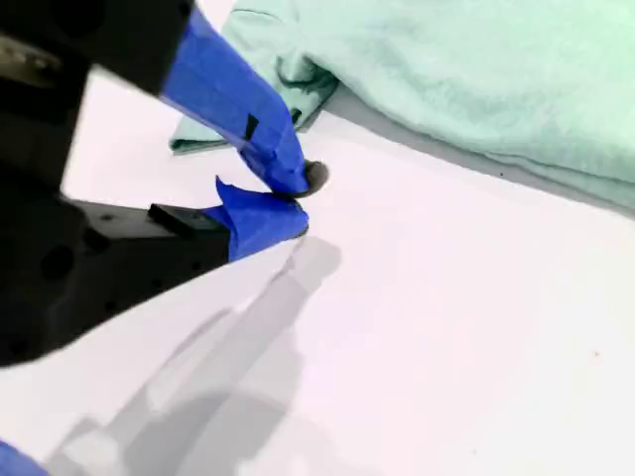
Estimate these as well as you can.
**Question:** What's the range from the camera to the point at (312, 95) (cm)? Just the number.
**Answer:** 19.6

